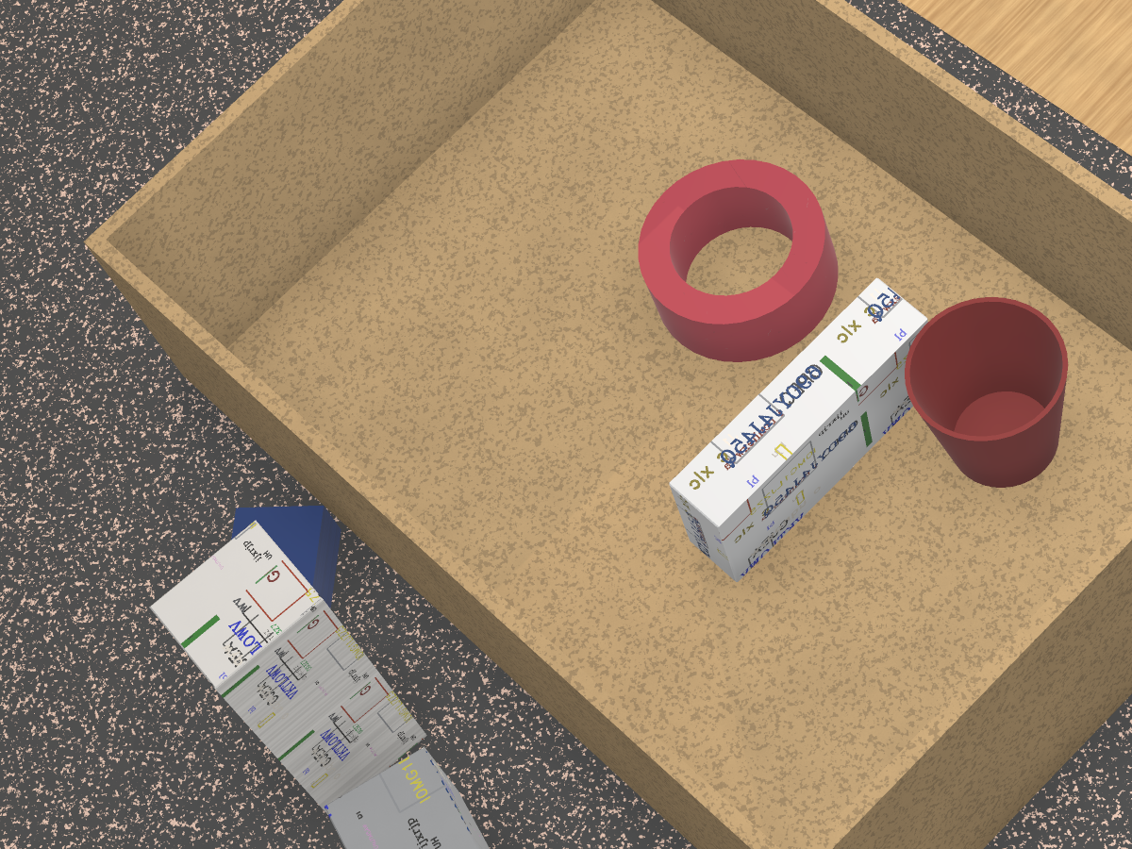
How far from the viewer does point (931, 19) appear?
9.355ft

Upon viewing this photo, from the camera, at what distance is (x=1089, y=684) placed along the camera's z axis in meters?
1.636

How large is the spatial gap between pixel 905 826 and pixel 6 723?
1.956ft

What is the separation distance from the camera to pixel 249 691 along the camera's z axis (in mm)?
1632

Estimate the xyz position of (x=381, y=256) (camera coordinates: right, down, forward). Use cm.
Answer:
(-11.8, -10.8, 194.9)

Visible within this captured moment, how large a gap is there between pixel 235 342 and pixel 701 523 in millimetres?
380

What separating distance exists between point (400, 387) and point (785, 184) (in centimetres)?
27.3

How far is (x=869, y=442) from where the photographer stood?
1.789m

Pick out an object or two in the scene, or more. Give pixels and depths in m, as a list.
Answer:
- box [288, 666]: 1.640 m
- cup [990, 388]: 1.789 m

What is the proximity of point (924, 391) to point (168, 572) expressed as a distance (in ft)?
1.597

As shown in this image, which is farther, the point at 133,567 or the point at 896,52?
the point at 133,567

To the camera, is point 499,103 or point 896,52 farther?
point 499,103

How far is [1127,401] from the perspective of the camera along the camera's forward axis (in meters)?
1.774

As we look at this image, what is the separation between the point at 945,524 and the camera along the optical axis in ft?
5.794

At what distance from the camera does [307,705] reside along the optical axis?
5.508 ft

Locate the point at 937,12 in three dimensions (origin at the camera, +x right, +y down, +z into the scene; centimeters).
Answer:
(34.9, -38.7, 285.3)

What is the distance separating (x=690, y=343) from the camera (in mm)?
1851
